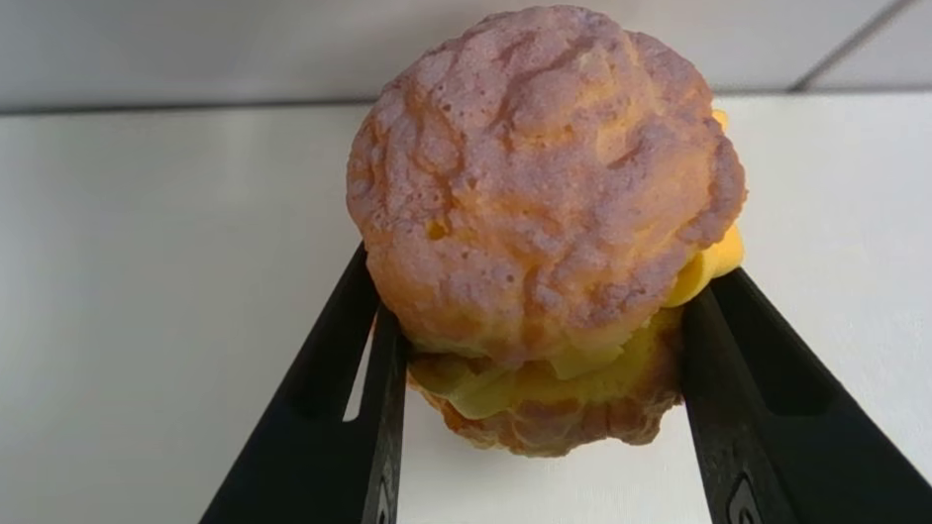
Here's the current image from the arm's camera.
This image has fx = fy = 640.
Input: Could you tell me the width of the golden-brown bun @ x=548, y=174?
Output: It measures about 0.055 m.
